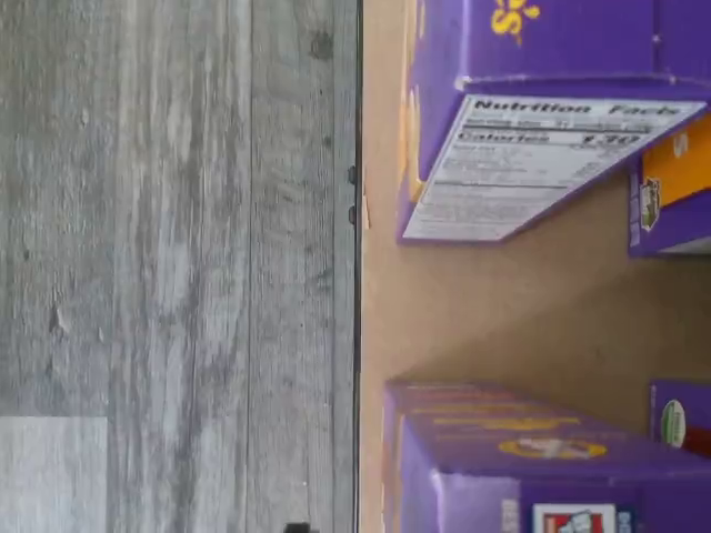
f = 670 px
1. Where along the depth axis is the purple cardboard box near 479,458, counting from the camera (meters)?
About 0.115 m
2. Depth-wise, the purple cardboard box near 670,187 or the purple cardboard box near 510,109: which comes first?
The purple cardboard box near 510,109
